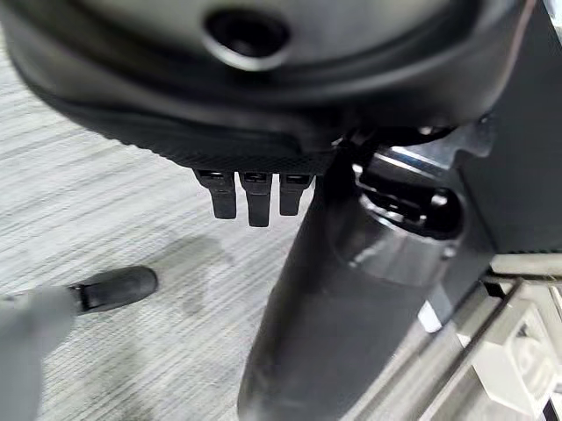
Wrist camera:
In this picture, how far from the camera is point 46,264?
~0.510 m
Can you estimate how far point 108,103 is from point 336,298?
~0.073 m
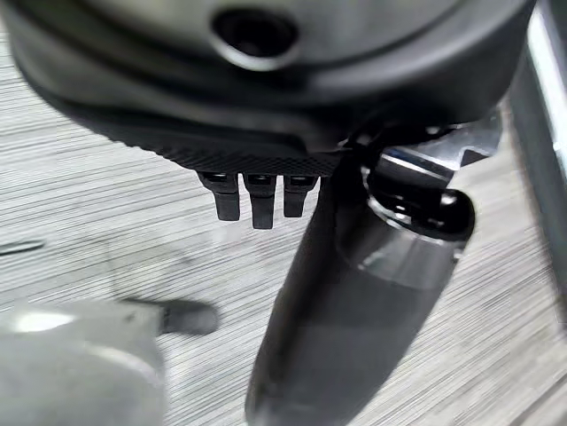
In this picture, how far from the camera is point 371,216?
~0.066 m
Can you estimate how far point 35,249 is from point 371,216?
~0.631 m
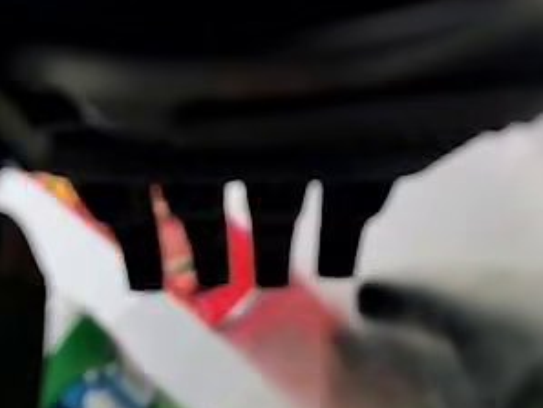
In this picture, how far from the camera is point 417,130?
~0.071 m
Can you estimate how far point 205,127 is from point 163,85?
~0.010 m
